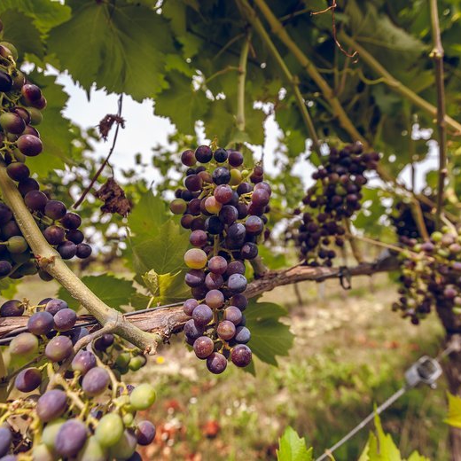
the green grape leaf located at column 103, row 291 z distance from camera	12 in
